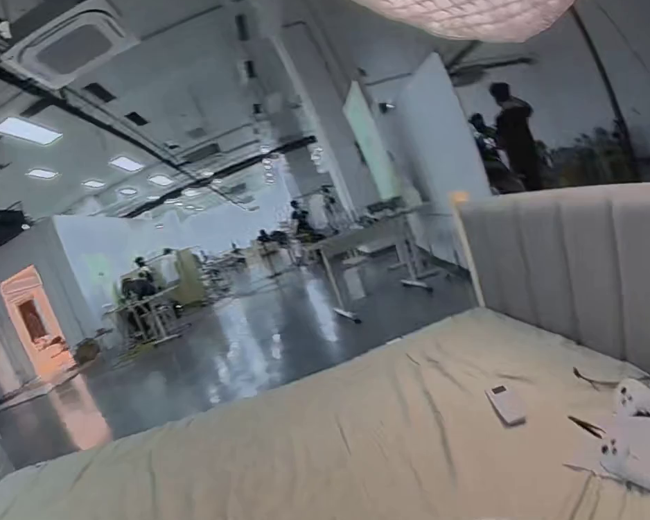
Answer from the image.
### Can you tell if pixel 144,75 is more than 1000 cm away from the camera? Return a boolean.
false

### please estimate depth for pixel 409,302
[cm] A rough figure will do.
Looks like 343 cm.

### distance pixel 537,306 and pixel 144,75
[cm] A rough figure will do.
Looks like 823 cm.

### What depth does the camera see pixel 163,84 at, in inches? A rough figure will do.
Pixel 163,84 sits about 297 in away.

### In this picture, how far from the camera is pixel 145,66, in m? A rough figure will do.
It's 6.70 m away.

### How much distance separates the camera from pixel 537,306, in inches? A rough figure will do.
Its depth is about 38 in.

